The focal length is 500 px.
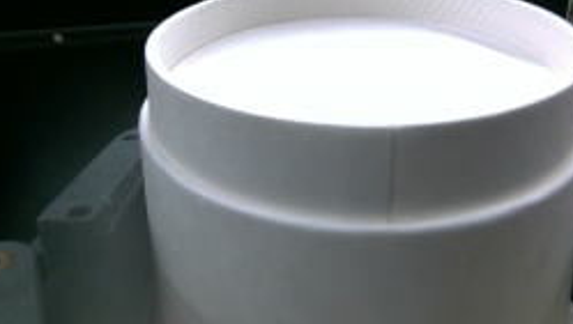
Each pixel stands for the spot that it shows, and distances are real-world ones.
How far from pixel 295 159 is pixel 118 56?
3.981 ft

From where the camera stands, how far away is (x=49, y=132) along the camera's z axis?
1159 mm

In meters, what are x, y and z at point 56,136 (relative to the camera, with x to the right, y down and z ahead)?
(-0.531, -0.060, 1.169)

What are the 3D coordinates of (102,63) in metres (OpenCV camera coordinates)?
(-0.429, -0.232, 1.164)

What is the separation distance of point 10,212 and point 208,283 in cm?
127.6

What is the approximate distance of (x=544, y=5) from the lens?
118.6cm

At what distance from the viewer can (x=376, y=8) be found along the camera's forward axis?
0.10m

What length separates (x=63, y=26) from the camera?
3.641 ft

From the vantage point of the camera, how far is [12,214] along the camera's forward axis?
1.18 m

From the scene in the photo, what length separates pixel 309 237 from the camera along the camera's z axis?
0.06 meters

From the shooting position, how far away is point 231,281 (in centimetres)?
6.4

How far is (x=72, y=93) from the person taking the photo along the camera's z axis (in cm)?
115.5

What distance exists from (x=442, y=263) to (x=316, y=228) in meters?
0.01

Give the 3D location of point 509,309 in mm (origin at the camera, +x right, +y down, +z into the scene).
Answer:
(28, 19, 64)

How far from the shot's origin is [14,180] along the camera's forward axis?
115.9 centimetres
